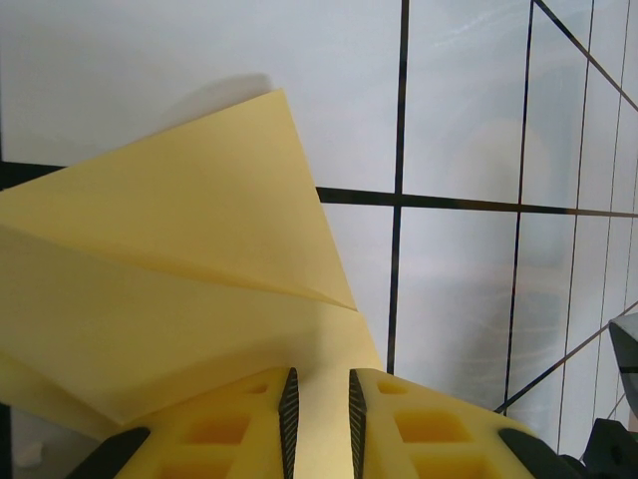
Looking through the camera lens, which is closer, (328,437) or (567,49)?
(328,437)

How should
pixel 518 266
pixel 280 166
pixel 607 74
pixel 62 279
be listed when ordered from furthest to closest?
pixel 607 74
pixel 518 266
pixel 280 166
pixel 62 279

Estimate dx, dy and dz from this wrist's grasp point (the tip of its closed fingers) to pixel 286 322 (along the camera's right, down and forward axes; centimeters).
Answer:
(-0.9, -1.5, 0.0)

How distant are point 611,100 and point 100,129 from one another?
1.199 feet

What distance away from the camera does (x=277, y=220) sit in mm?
91

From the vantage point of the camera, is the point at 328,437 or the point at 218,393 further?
the point at 328,437

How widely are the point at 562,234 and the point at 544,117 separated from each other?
0.078 m

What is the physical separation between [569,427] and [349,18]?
322mm

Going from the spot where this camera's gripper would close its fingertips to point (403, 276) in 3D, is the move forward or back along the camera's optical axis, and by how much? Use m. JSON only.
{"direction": "forward", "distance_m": 0.035}

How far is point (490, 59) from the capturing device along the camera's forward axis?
6.29 inches

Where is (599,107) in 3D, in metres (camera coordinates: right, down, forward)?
(0.202, -0.096, 0.279)

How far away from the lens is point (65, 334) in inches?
2.47

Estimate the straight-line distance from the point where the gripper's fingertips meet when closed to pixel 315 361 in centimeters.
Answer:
0.8

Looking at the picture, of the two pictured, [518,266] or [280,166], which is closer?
[280,166]

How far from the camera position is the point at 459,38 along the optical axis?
142 millimetres

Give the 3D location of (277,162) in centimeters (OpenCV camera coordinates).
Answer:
(-0.9, -1.8, 9.0)

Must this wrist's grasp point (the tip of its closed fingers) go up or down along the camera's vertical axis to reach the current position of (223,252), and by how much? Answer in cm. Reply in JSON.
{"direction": "up", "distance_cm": 3.2}

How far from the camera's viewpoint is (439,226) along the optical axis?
14.2 cm

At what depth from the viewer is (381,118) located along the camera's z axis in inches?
4.55

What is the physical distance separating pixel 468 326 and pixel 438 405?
101mm

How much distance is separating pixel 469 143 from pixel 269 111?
0.095 m

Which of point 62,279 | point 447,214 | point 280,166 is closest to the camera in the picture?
point 62,279

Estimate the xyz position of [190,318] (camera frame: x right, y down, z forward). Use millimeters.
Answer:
(-25, 15, 77)

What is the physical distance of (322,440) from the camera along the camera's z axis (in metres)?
0.104

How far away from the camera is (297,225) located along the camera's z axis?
9.6cm

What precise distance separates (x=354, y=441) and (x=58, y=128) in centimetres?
8.5

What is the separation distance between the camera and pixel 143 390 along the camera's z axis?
0.234 feet
